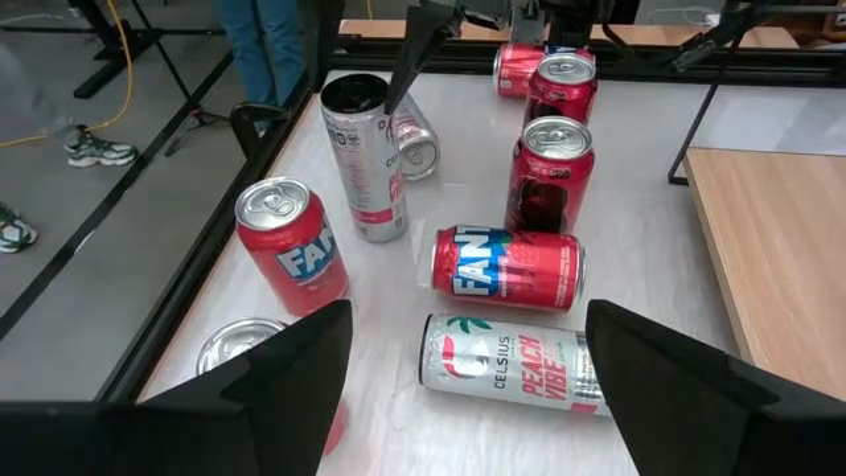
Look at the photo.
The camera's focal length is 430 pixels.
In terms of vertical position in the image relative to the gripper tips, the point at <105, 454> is further down.
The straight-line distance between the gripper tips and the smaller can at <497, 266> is 23.5 centimeters.
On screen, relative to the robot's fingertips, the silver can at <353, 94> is higher.
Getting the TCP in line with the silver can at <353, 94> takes 6.8 centimeters left and 5.0 centimeters up.
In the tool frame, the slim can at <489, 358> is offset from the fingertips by 3.3 centimeters right, 12.3 centimeters down and 15.7 centimeters forward.
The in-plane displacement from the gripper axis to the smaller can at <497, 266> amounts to 4.5 centimeters right and 7.9 centimeters down.
